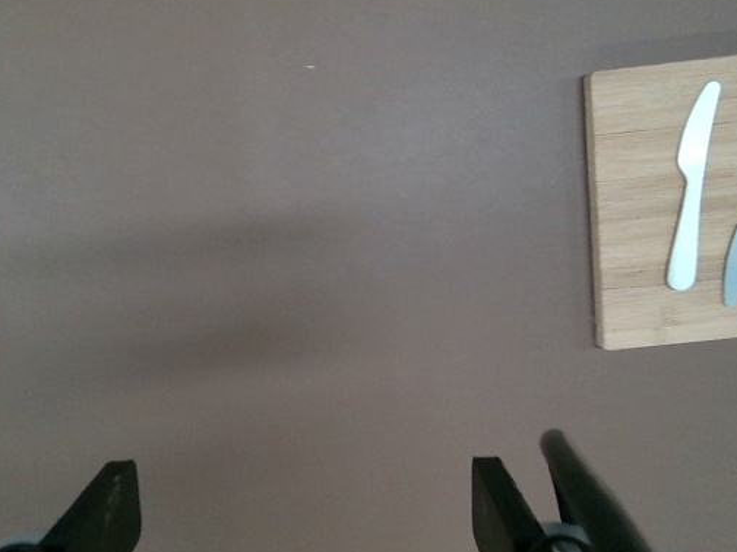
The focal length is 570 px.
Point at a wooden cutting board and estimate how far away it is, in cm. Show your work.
Pixel: (638, 105)
Edge pixels: (694, 62), (707, 339)
Size in the image = sqrt((707 - 694)^2 + (339 - 62)^2) = 277 px
Real size: about 23.4 cm
Depth = focal length * real size / size in the image = 570 * 23.4 / 277 = 48.2 cm
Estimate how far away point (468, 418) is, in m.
0.516
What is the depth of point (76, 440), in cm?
52.3
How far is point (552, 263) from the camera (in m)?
0.494
